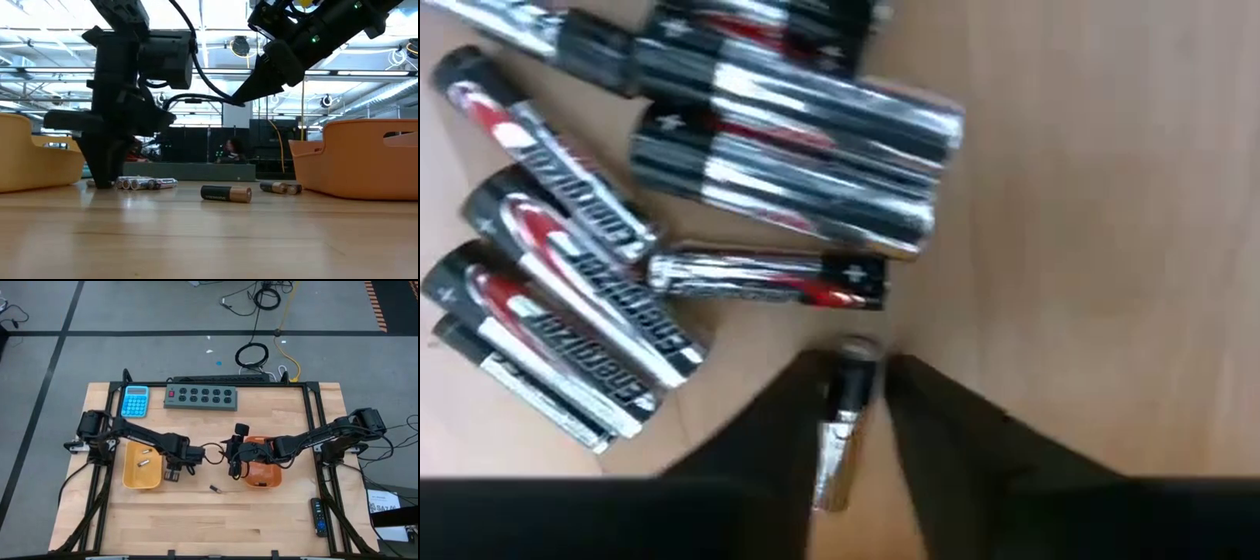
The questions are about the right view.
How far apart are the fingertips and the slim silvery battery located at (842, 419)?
About 0.014 meters
